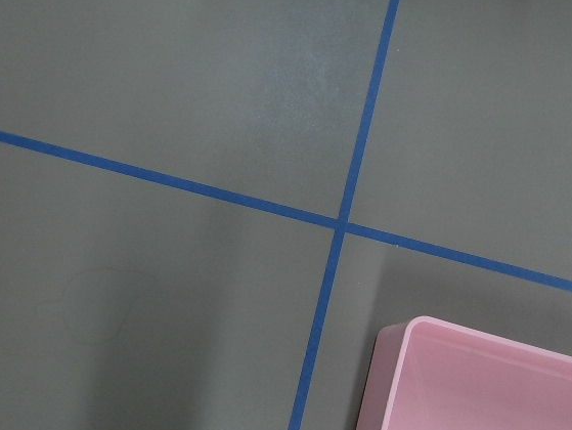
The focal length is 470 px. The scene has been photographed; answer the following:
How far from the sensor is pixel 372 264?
17.70 inches

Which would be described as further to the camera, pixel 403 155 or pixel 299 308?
pixel 403 155

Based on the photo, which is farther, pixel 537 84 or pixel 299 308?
pixel 537 84

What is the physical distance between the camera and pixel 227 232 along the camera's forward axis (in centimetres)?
44.4

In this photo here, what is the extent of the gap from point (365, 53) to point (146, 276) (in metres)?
0.311

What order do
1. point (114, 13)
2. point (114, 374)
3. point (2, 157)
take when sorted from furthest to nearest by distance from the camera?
1. point (114, 13)
2. point (2, 157)
3. point (114, 374)

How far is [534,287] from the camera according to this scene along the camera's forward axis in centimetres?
45.9

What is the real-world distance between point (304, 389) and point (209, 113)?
276 millimetres

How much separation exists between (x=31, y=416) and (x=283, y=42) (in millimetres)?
420

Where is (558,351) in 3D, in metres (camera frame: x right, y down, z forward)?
(0.257, 0.129, 0.449)

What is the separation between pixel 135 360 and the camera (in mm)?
415

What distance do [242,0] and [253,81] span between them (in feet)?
0.295

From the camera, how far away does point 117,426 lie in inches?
15.89

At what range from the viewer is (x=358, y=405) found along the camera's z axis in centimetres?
42.3

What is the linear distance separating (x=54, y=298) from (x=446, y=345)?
0.358 metres

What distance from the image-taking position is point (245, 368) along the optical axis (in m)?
0.422

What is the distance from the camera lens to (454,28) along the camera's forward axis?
50.5 cm

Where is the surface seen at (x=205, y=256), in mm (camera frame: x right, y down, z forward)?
(-75, 39, 438)

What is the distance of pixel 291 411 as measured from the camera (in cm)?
41.8

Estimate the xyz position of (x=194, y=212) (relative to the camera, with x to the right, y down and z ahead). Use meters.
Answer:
(-0.086, -0.002, 0.445)

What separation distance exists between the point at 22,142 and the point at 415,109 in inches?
15.18

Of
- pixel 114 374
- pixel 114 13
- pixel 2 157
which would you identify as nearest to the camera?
pixel 114 374
